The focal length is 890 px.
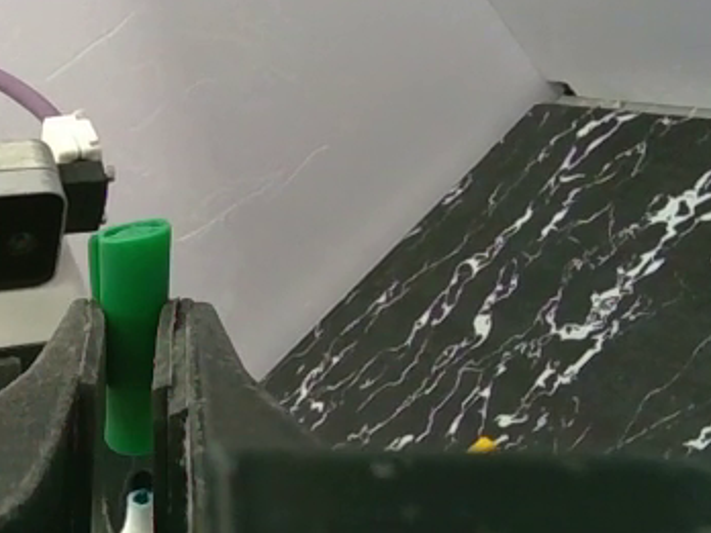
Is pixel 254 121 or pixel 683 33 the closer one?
pixel 683 33

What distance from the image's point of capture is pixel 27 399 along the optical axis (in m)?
0.095

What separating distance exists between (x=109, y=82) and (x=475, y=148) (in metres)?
0.360

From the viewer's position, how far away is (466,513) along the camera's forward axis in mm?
35

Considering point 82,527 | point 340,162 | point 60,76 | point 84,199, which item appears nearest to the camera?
point 82,527

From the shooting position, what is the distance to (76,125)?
263 mm

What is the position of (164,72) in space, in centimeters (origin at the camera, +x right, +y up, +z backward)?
(-16.7, 17.0, -75.1)

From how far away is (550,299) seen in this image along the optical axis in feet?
2.207

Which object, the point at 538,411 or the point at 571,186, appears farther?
the point at 571,186

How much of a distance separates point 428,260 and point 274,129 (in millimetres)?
180

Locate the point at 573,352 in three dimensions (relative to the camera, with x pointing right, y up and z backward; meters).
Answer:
(0.139, -0.055, -0.622)

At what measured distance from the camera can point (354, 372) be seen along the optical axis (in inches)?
29.27

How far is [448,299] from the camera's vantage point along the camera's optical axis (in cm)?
74.4

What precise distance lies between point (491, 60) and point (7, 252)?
72.0cm

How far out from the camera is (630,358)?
59.0 centimetres

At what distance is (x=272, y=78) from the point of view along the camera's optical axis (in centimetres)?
79.7

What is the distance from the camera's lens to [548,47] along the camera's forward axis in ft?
2.829

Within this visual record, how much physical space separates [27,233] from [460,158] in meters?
0.681

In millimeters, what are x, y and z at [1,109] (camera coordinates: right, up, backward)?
(-295, 131, -697)

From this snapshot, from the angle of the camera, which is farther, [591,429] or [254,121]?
[254,121]

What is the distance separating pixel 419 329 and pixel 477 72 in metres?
0.292

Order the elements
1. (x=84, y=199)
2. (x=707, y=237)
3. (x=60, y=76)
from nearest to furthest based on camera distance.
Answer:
(x=84, y=199), (x=707, y=237), (x=60, y=76)

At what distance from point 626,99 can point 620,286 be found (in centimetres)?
25.8
